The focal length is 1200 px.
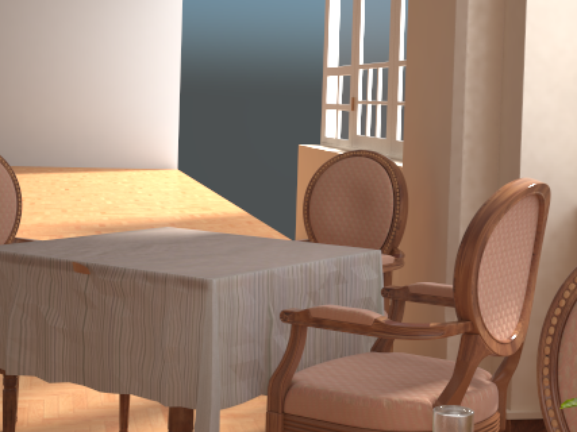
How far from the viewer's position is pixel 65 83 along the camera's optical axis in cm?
1762

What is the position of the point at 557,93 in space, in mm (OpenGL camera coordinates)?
(823, 374, -3637)

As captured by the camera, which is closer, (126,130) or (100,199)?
(100,199)

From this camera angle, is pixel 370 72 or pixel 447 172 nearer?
pixel 447 172

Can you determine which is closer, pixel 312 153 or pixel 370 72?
pixel 370 72

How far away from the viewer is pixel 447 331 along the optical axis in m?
2.63

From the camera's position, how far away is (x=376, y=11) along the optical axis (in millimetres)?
6646

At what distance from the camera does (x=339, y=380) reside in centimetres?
286

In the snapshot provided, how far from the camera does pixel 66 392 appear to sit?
14.5 feet

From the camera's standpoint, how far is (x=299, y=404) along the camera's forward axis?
280cm

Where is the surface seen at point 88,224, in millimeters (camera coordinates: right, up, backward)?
(-1665, -69, -10043)

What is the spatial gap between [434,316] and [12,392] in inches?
54.8

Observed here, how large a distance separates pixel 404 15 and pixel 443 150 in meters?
2.37

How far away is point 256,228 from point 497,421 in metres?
7.31

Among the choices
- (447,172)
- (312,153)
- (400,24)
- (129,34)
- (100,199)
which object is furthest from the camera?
(129,34)

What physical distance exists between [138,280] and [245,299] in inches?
10.1

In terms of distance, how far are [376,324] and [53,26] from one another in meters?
15.6

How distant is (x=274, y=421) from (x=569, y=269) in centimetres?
129

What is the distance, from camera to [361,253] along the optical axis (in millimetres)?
3291

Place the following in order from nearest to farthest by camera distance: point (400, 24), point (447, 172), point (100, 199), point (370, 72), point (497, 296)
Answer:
point (497, 296)
point (447, 172)
point (400, 24)
point (370, 72)
point (100, 199)

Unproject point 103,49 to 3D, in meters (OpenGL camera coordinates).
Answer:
(-2.74, 2.47, -17.67)

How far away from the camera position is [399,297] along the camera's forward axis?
125 inches

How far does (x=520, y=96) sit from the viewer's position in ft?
11.9
